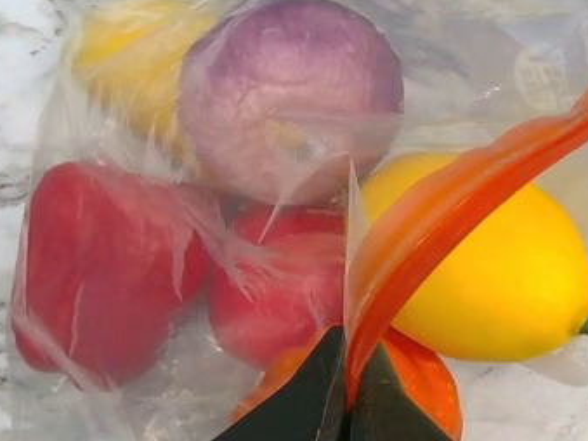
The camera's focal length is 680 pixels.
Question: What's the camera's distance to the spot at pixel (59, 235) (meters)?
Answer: 0.255m.

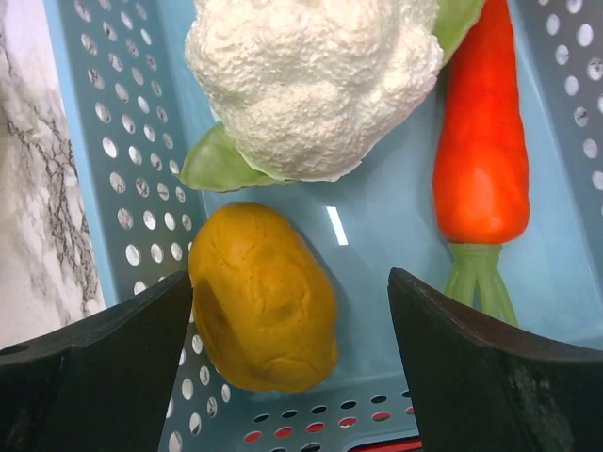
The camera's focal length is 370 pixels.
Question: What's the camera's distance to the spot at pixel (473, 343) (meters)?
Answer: 0.073m.

